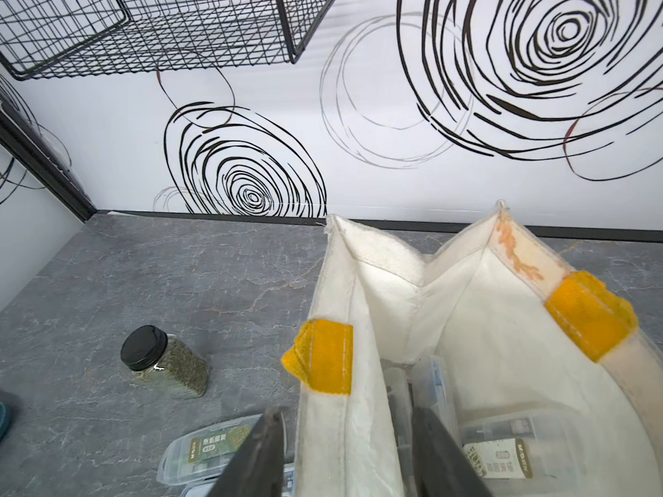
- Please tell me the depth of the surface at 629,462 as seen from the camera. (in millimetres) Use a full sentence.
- In camera coordinates, the surface at 629,462 has a depth of 167 millimetres.
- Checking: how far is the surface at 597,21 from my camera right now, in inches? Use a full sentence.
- The range from the camera to the surface at 597,21 is 11.5 inches.
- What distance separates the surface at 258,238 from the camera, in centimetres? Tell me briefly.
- The depth of the surface at 258,238 is 55.8 centimetres.
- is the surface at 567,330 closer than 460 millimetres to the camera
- Yes
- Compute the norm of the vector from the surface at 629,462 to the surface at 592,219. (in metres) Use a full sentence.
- The direct distance between the surface at 629,462 and the surface at 592,219 works out to 0.377 metres.
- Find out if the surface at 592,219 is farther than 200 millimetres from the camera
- Yes
